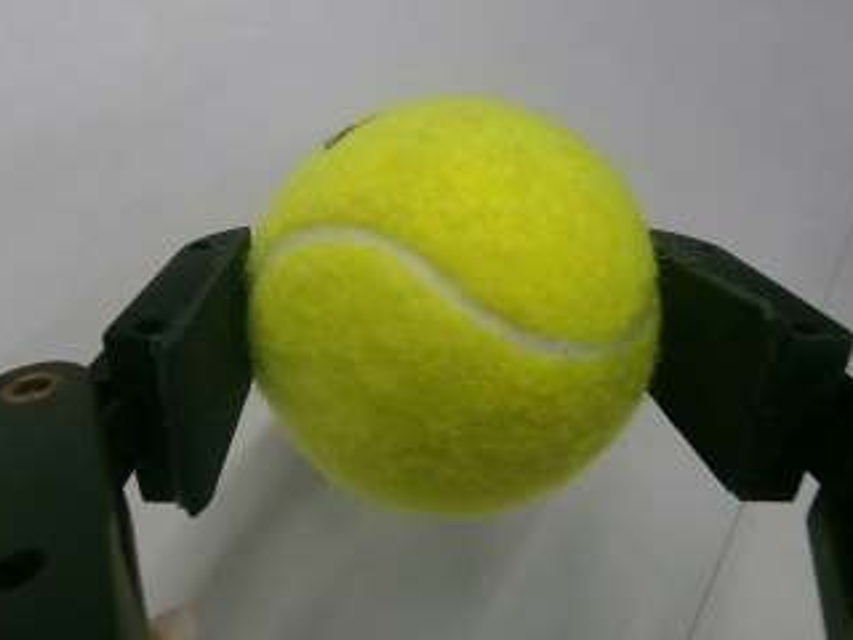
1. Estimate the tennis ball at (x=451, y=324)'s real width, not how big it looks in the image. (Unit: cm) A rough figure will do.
6
